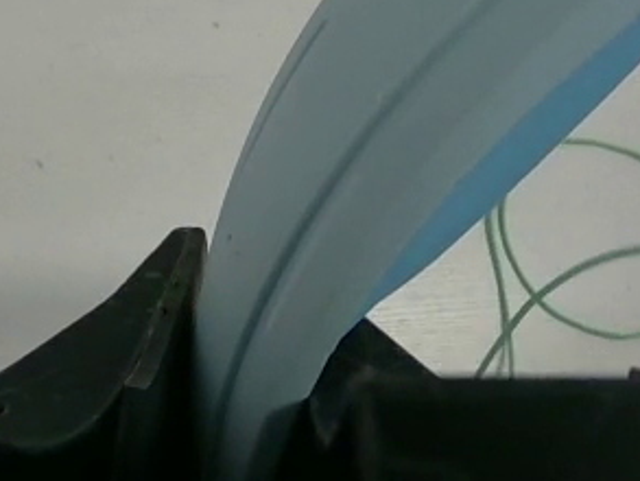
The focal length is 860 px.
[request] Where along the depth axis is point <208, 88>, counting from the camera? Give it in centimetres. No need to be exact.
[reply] I'd say 54 centimetres.
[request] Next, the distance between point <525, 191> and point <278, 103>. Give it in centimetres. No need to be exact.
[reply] ~52 centimetres
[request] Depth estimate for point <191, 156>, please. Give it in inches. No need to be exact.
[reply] About 21 inches.
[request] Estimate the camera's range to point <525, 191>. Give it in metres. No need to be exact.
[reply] That's 0.59 metres.
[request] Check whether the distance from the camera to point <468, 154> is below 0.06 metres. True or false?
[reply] false
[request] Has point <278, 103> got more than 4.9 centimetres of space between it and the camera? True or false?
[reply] true
